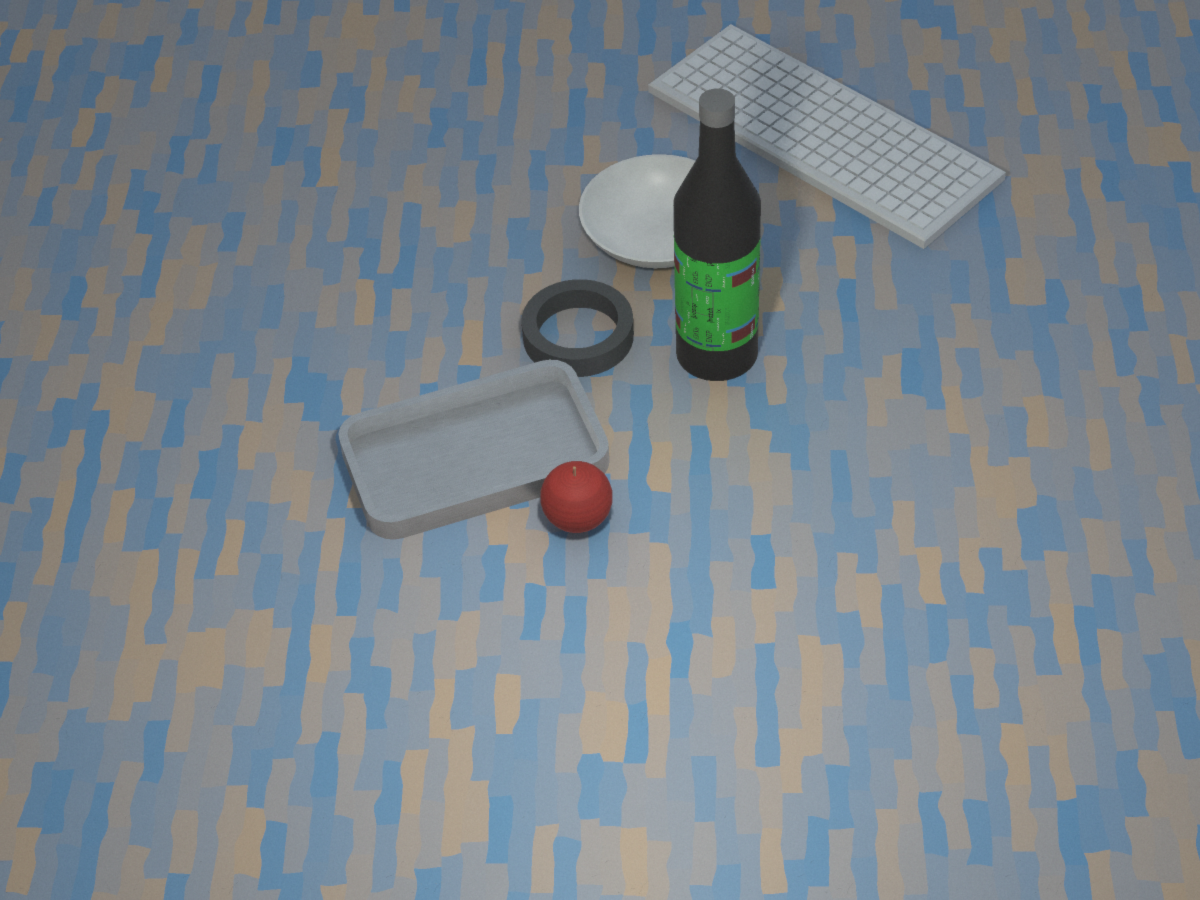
1. Could you estimate how far the bottle at pixel (717, 252) is from the camera?
A: 1.93 metres
B: 0.94 metres
C: 0.46 metres
D: 3.93 metres
A
2. Measure the keyboard at pixel (833, 136) to the tray at pixel (469, 447), straight line.
A: 0.98 metres
B: 0.15 metres
C: 0.28 metres
D: 0.52 metres
D
3. How far is the spot at pixel (161, 688) from me, looking through this camera?
A: 6.35 metres
B: 3.43 metres
C: 1.85 metres
C
4. The tray at pixel (469, 447) — depth?
A: 1.06 metres
B: 2.00 metres
B
